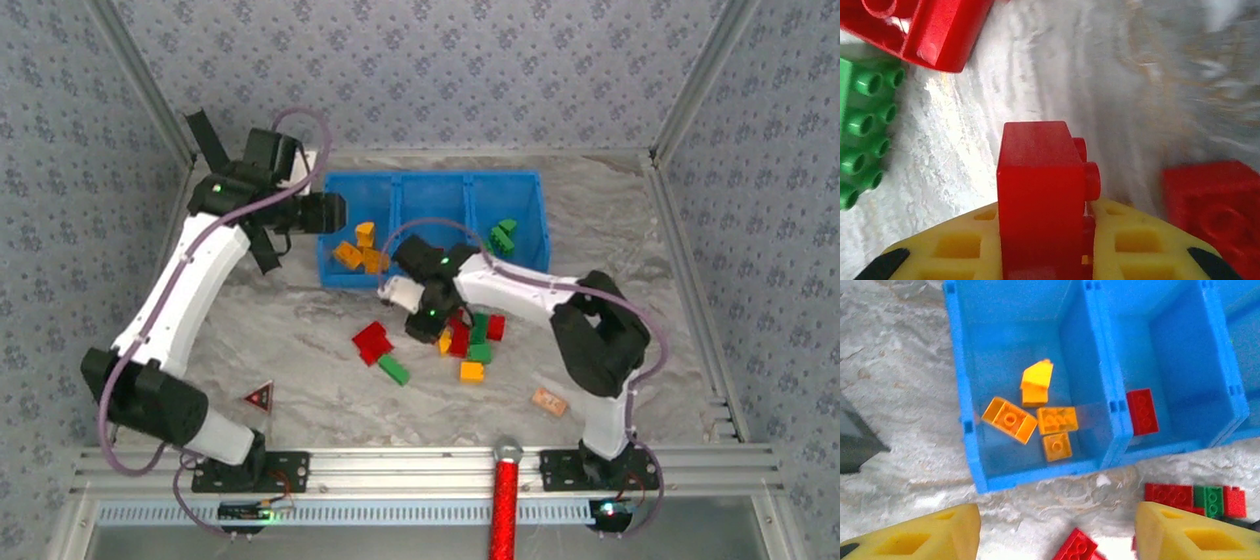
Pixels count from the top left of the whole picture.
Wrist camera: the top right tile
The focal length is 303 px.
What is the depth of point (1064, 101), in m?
0.127
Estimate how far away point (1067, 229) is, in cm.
7.0
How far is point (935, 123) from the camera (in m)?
0.134
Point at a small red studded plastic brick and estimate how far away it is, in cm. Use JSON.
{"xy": [1040, 193], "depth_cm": 6.8}
